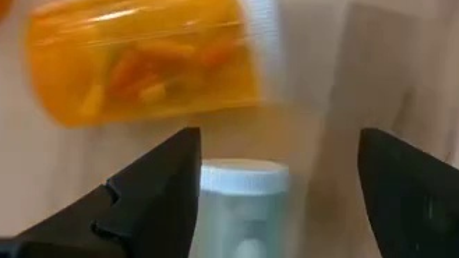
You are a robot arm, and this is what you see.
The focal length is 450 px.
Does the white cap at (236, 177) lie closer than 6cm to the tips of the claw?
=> Yes
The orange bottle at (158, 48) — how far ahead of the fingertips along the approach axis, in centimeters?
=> Approximately 2.1cm
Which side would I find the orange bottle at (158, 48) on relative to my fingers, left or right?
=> Left
